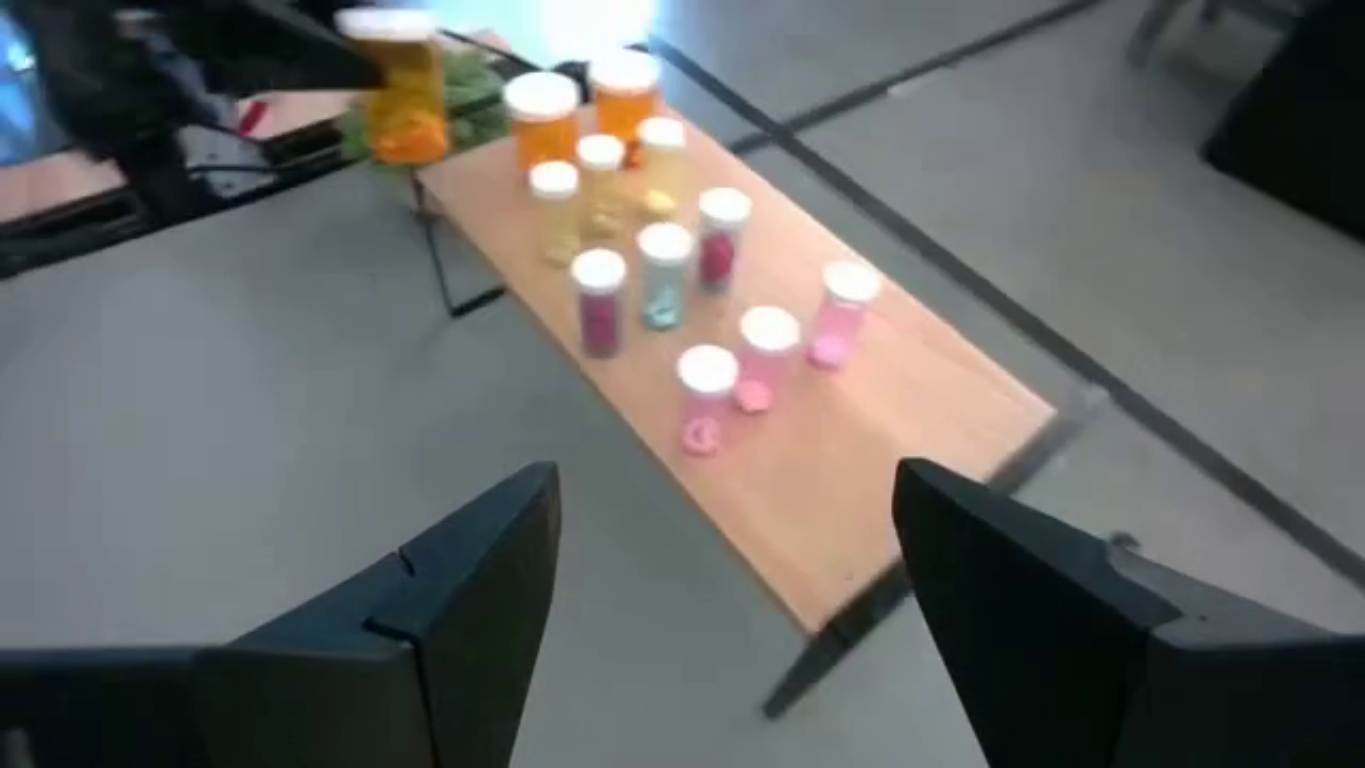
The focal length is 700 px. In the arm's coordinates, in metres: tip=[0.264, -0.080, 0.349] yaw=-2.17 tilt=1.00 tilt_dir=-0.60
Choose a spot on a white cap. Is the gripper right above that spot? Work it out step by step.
White cap: pixel (538, 94)
Where the gripper would land: below the picture
Error right in the picture ≈ -0.097 m
Error up in the picture ≈ 0.349 m
Picture right, in the arm's axes = (cos(yaw), sin(yaw)) = (cos(-2.17), sin(-2.17)) = (-0.564, -0.826)
Picture up, in the arm's axes = (-sin(yaw), cos(yaw)) = (0.826, -0.564)
Move = error right × picture right + error up × picture up = -0.097 × (-0.564, -0.826) + 0.349 × (0.826, -0.564) = (0.343, -0.117) m
New position = tip + move = (0.264, -0.080) + (0.343, -0.117) = (0.607, -0.197) m
Length of the move = √(0.343² + (-0.117)²) = 0.362 m
Lined up (within 0.02 m)? 0.362 ≥ 0.02, so no
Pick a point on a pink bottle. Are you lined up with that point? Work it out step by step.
Pink bottle: pixel (849, 278)
Where the gripper would land: below the picture
Error right in the picture ≈ 0.081 m
Error up in the picture ≈ 0.214 m
Picture right, in the arm's axes = (cos(yaw), sin(yaw)) = (cos(-2.17), sin(-2.17)) = (-0.564, -0.826)
Picture up, in the arm's axes = (-sin(yaw), cos(yaw)) = (0.826, -0.564)
Move = error right × picture right + error up × picture up = 0.081 × (-0.564, -0.826) + 0.214 × (0.826, -0.564) = (0.131, -0.188) m
New position = tip + move = (0.264, -0.080) + (0.131, -0.188) = (0.395, -0.268) m
Length of the move = √(0.131² + (-0.188)²) = 0.229 m
Lined up (within 0.02 m)? 0.229 ≥ 0.02, so no
